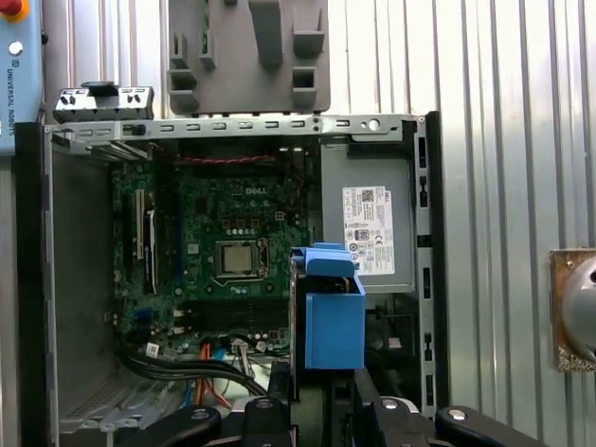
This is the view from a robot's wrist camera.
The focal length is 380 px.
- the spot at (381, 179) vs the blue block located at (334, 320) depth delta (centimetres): 21
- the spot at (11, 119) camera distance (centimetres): 44
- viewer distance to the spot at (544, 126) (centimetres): 49
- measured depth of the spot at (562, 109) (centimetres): 50
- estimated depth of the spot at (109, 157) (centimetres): 43
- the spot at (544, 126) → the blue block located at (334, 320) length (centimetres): 51
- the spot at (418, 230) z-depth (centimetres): 32
